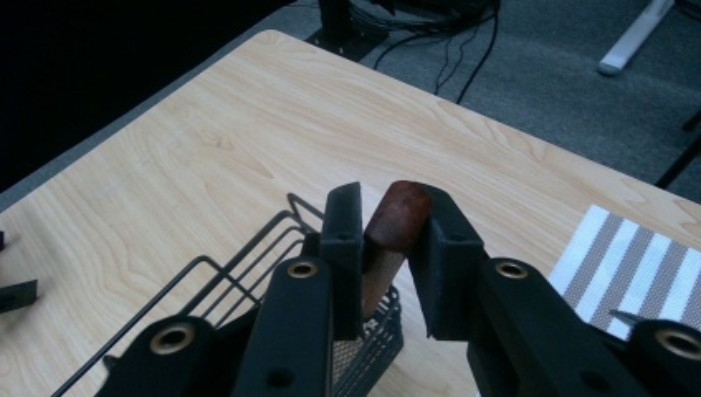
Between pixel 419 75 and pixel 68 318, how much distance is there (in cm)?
131.4

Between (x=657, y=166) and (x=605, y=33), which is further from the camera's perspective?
(x=605, y=33)

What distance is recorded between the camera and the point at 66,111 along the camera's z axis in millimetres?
1066

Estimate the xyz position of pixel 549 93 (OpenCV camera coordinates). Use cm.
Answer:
(68.4, -35.8, 122.3)

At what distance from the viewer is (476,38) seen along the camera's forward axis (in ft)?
4.764

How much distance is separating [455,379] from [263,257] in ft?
0.618

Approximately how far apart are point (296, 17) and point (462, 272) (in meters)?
1.812

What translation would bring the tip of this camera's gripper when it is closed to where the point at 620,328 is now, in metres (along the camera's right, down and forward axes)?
(0.186, 0.087, 0.143)

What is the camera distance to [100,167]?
0.433 metres

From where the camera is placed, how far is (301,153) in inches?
15.62

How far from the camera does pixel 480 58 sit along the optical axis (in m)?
1.380

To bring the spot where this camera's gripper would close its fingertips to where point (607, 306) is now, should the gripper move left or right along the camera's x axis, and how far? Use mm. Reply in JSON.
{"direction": "right", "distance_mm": 183}

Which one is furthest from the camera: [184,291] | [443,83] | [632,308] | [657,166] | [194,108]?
[443,83]

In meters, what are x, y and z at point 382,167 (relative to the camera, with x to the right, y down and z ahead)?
(0.034, -0.031, 0.369)

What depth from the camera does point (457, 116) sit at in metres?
0.395

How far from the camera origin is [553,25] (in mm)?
1427

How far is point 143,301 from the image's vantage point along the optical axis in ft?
1.059

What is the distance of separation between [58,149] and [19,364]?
41.61 inches

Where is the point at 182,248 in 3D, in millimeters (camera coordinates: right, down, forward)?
(-163, 50, 349)

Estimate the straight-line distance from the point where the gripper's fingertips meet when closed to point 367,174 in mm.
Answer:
257

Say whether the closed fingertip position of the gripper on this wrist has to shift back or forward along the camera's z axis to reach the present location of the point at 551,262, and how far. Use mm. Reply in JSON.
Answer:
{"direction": "forward", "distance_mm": 177}

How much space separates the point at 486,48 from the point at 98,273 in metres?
1.475

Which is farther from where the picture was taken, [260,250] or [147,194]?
[147,194]

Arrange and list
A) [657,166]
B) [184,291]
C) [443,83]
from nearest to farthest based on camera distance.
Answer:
[184,291]
[657,166]
[443,83]

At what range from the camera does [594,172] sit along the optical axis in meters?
0.331

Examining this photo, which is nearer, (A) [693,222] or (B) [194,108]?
(A) [693,222]

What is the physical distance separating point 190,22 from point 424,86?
2.772 feet
